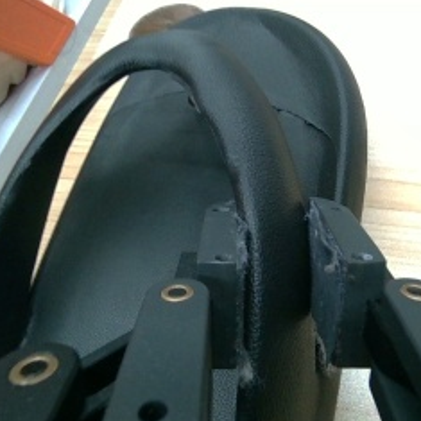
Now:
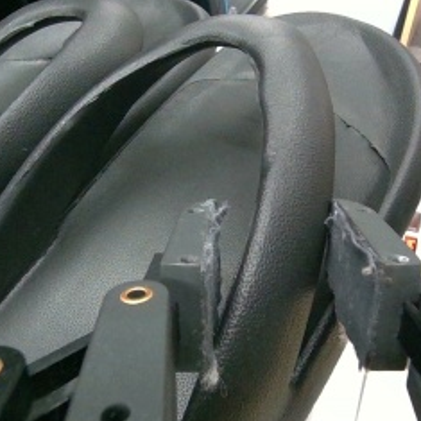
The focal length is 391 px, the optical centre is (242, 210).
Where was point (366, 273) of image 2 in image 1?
on the gripper
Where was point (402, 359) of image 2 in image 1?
on the gripper
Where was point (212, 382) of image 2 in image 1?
moved
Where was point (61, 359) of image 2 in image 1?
on the gripper
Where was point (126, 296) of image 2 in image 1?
on the gripper
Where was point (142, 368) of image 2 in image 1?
on the gripper
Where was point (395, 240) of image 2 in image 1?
on the gripper
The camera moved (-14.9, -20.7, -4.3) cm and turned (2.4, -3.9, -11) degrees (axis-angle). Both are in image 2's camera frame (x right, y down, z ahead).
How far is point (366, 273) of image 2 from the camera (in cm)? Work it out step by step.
In image 1: it moves with the camera, so can't triangulate
Depth ≈ 7.6 cm
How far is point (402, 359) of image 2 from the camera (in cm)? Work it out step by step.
In image 1: it moves with the camera, so can't triangulate
Depth ≈ 7.6 cm
